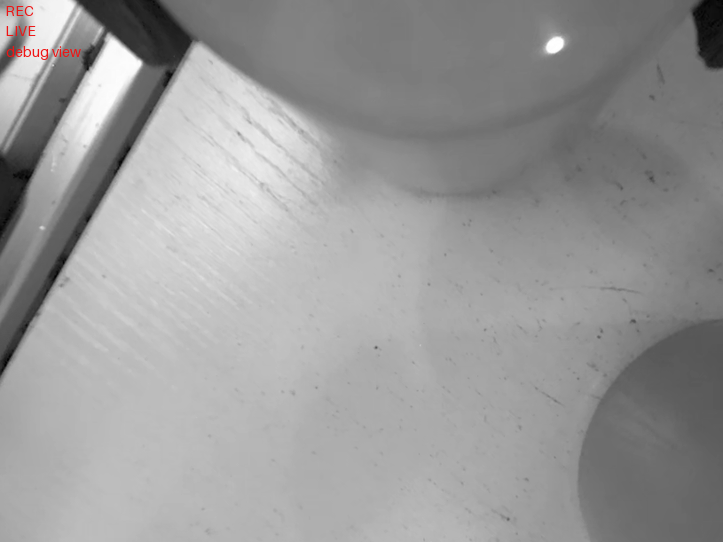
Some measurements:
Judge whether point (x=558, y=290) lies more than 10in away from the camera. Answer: no
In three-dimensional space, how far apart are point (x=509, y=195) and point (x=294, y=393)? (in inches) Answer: ~3in
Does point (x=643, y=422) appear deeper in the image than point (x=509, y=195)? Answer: no
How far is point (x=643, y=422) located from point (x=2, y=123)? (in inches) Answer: ~7in
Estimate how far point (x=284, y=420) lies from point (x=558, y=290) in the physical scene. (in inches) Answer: ~3in
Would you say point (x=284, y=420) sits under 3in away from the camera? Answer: no
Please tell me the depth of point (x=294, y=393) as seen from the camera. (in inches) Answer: ~6in
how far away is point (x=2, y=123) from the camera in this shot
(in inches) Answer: ~7in
